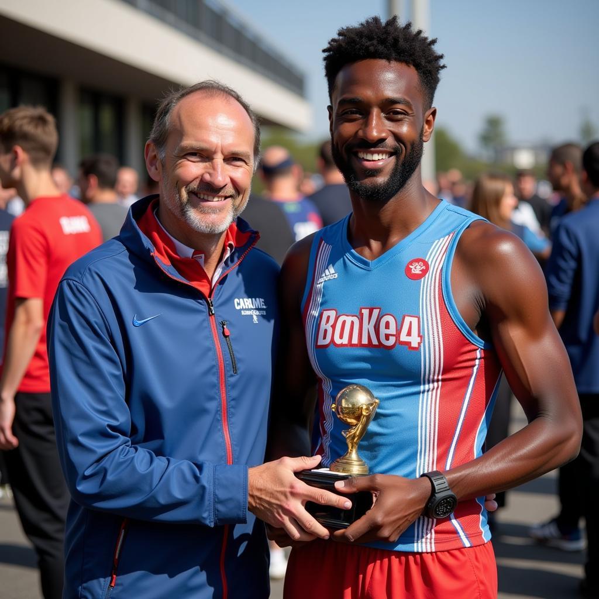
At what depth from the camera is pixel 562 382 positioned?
2182 millimetres

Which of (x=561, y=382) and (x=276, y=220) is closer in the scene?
(x=561, y=382)

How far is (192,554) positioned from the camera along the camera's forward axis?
2301 mm

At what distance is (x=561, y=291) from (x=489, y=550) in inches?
125

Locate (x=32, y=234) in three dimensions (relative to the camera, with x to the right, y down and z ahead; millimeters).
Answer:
(-1433, -350, 4266)

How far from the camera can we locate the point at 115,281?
7.49 feet

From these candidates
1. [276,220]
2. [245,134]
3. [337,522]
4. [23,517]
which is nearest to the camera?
[337,522]

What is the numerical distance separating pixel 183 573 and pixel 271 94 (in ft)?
90.0

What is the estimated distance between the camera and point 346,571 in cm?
228

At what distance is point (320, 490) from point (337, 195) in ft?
16.7

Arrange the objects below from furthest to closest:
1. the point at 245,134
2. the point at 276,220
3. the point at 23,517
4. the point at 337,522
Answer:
the point at 276,220 → the point at 23,517 → the point at 245,134 → the point at 337,522

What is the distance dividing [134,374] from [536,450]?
112cm

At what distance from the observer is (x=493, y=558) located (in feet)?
7.78

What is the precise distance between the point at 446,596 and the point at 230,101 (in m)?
1.61

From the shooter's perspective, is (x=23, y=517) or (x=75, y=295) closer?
(x=75, y=295)

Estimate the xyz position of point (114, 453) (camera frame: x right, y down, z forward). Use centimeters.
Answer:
(-50, 42, 215)

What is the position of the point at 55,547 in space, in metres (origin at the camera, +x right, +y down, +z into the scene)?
(-1.28, 1.30, 4.16)

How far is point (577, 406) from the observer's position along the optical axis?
2.19 metres

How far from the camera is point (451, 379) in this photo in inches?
88.2

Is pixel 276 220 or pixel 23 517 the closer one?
pixel 23 517

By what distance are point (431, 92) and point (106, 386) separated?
1.33 m

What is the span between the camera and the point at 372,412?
2201mm

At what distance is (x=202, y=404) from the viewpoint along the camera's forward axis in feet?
7.59
